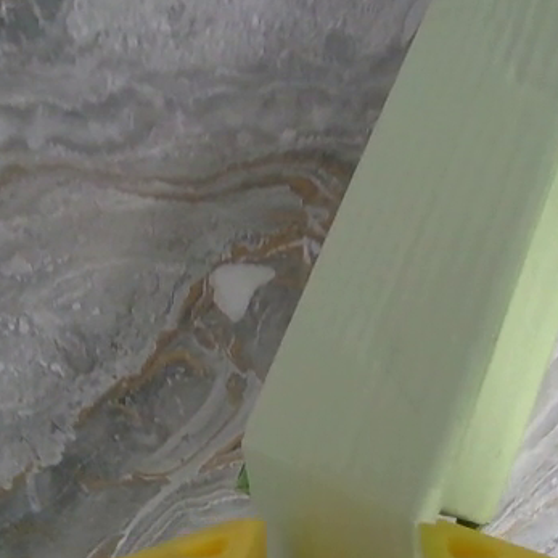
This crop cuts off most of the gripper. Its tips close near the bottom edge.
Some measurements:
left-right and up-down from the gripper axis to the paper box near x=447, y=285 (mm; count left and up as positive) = -16, +36
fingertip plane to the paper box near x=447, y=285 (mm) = 17
